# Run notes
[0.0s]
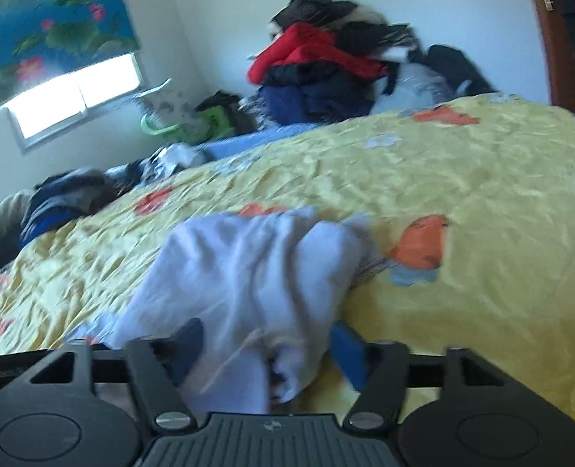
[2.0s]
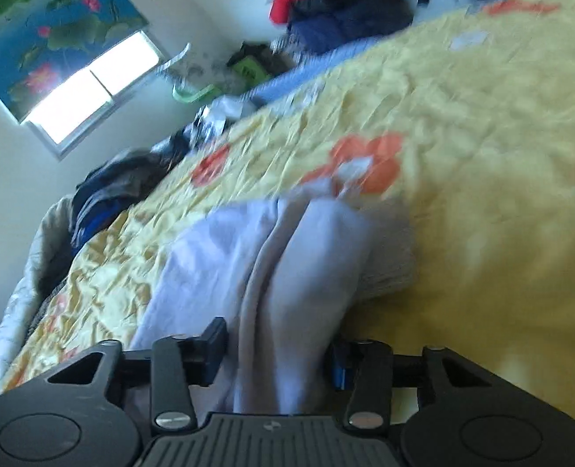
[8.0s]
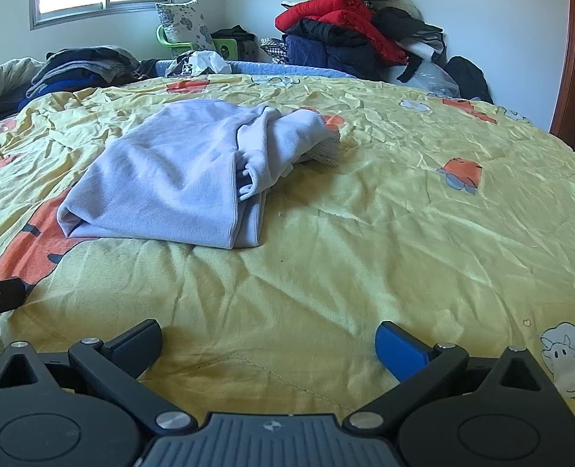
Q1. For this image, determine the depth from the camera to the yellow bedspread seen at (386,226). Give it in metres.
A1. 0.22

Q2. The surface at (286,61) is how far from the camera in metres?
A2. 1.49

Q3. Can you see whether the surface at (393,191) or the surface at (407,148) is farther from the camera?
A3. surface at (407,148)

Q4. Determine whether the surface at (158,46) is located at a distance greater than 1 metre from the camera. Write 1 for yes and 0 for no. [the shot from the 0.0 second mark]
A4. 1

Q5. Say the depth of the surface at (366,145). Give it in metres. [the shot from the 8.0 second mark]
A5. 0.34

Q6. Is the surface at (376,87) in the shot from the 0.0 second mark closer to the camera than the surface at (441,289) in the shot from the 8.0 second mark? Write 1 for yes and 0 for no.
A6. 0

